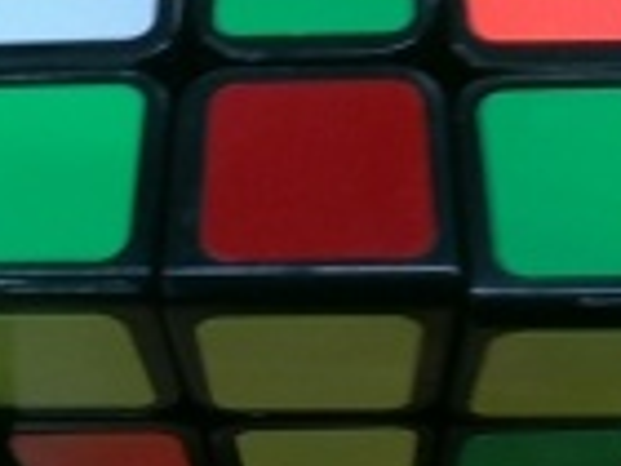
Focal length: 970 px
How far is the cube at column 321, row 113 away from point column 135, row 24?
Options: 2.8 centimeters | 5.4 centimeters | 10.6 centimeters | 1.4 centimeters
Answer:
1.4 centimeters
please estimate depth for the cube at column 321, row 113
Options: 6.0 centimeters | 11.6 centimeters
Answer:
6.0 centimeters
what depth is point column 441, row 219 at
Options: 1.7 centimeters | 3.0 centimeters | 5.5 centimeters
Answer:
5.5 centimeters
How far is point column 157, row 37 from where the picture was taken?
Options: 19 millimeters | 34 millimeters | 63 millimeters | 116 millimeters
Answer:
63 millimeters
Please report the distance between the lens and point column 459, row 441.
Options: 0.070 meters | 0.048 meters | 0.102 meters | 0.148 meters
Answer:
0.070 meters
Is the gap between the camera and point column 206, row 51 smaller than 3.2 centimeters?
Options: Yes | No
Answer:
No
